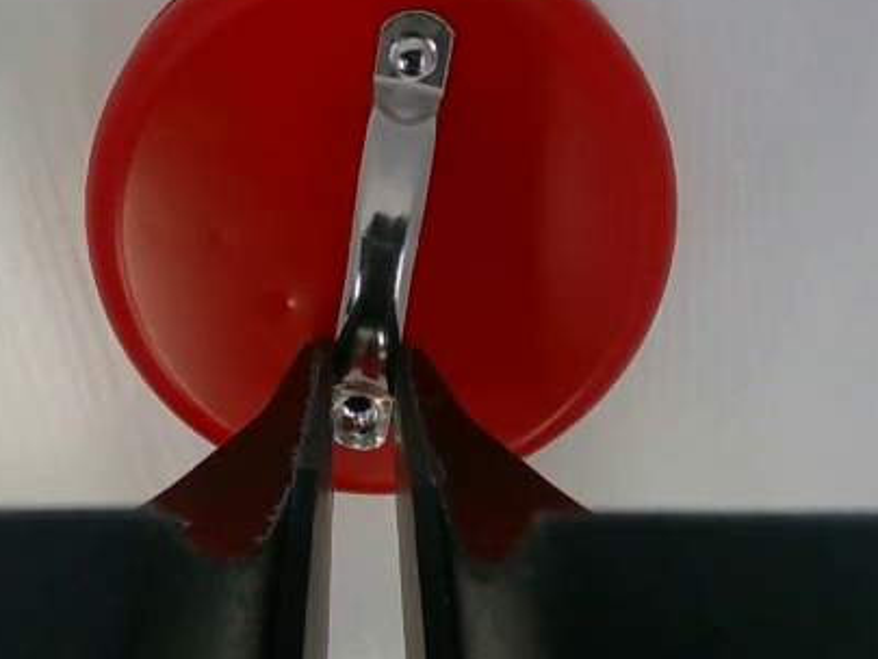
finger-to-red lid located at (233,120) gap ... 0.048 meters.
